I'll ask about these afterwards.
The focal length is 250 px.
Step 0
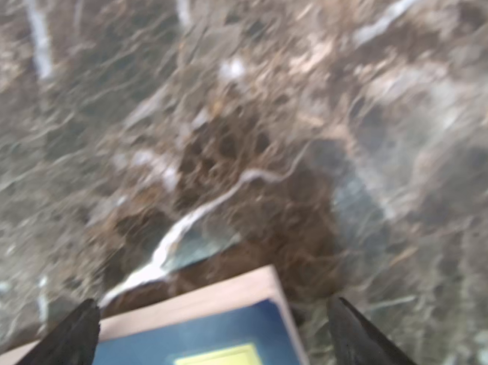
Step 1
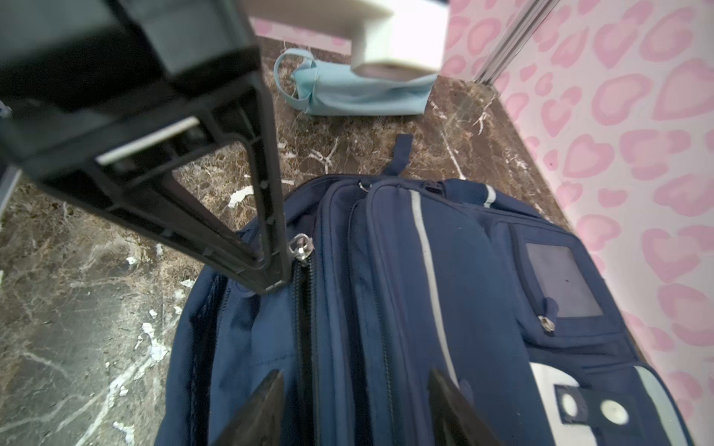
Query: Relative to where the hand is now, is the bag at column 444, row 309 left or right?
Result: right
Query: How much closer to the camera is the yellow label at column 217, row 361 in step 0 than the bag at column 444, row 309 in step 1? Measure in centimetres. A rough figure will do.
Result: 7 cm
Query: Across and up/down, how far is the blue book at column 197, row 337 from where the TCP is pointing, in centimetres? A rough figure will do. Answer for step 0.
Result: left 0 cm, down 1 cm
